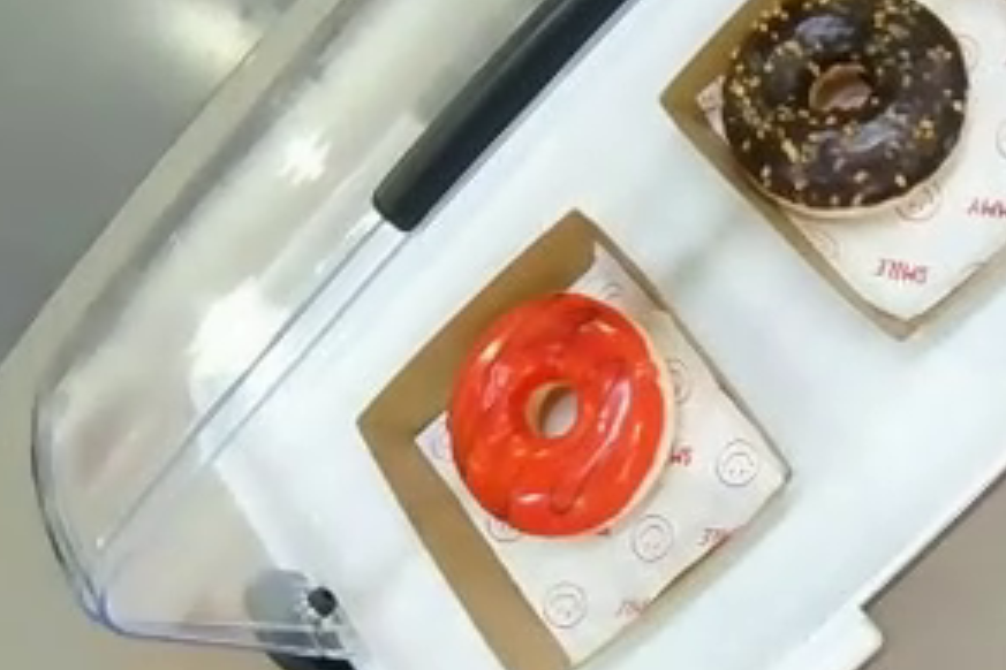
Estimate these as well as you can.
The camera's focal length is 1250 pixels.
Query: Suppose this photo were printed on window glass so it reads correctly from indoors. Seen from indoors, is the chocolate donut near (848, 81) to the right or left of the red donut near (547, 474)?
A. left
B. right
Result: B. right
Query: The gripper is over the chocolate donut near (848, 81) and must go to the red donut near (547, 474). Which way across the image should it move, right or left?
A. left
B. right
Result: A. left
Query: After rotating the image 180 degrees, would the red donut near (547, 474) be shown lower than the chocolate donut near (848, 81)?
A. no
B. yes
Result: A. no
